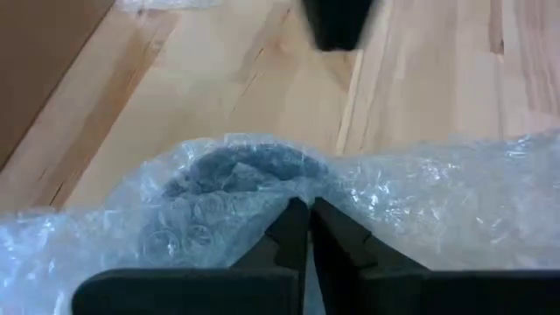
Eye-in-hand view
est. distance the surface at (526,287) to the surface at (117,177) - 24 centimeters
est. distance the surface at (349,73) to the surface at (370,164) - 9 centimeters
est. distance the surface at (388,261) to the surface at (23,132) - 30 centimeters
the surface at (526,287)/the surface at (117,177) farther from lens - the surface at (117,177)
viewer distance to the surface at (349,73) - 26 centimeters
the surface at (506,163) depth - 23 centimeters
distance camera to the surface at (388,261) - 6 centimeters
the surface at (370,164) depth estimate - 22 centimeters
